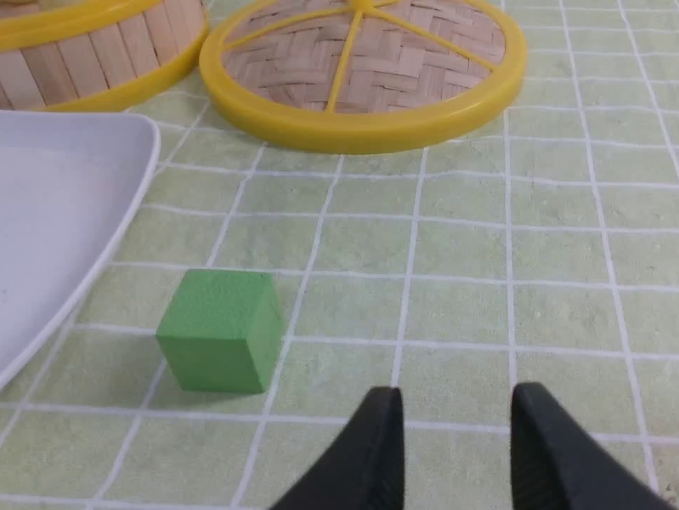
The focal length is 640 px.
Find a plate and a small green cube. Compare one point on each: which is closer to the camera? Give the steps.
Plate: at (59, 167), depth ≈ 35.8 cm
Small green cube: at (219, 333), depth ≈ 23.6 cm
Compare the depths: 23.6 < 35.8
Answer: small green cube
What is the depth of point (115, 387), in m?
0.261
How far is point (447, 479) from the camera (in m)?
0.232
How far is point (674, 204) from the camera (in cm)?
34.5
